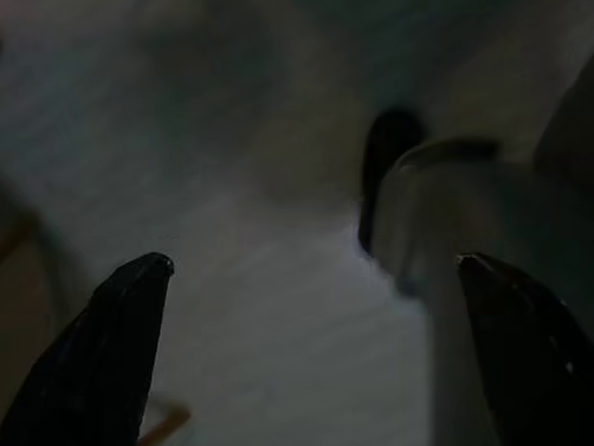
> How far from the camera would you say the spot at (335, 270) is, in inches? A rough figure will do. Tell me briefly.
The z-distance from the camera to the spot at (335, 270) is 25 in.
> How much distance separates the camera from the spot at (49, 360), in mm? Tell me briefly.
Measured from the camera, the spot at (49, 360) is 73 mm away.
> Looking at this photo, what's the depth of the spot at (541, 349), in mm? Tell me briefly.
The spot at (541, 349) appears at a camera distance of 80 mm.
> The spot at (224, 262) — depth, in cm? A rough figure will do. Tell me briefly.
From the viewpoint of this photo, the spot at (224, 262) is 64 cm away.
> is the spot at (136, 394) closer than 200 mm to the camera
Yes.
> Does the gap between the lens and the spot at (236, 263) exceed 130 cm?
No.
